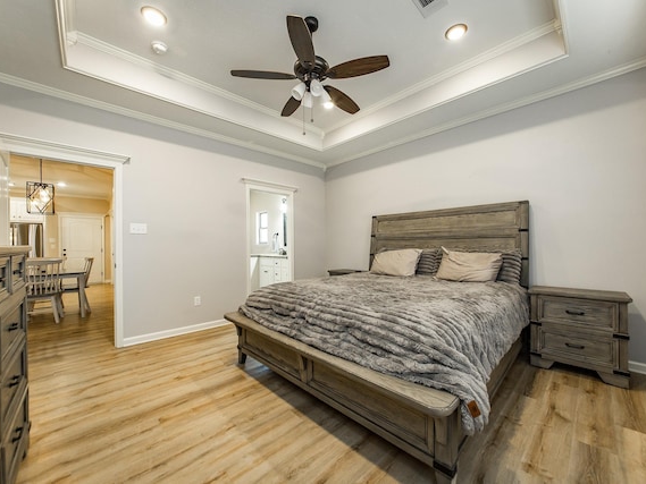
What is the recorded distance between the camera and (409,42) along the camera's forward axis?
2477 millimetres

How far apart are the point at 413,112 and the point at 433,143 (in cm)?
61

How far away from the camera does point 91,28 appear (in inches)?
93.1

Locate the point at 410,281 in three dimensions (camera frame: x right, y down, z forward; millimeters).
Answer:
(877, 395, 2802)

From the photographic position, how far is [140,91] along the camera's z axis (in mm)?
2765

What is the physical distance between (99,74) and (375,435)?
3536 mm

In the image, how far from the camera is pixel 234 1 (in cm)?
210

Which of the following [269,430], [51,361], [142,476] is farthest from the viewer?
[51,361]

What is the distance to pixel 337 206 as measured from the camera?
4.89 metres

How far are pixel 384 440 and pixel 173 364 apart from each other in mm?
1976

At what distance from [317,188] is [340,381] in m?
3.81

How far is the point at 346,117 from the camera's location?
3.86 meters

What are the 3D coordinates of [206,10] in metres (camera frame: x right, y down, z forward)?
(-0.88, -1.75, 2.18)

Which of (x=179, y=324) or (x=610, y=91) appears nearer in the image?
(x=610, y=91)

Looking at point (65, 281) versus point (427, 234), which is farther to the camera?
point (65, 281)

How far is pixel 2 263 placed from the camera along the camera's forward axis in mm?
1140

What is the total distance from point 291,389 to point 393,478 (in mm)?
992

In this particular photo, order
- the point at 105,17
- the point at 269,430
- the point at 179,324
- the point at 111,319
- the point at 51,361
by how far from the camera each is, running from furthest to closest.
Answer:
the point at 111,319
the point at 179,324
the point at 51,361
the point at 105,17
the point at 269,430

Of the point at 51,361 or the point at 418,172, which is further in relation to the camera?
the point at 418,172

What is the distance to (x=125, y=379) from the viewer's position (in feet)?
7.68

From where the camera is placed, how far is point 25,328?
5.15 ft

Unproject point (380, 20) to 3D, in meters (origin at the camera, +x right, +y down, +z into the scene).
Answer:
(0.47, -1.77, 2.25)

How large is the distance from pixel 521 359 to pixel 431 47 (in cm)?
297
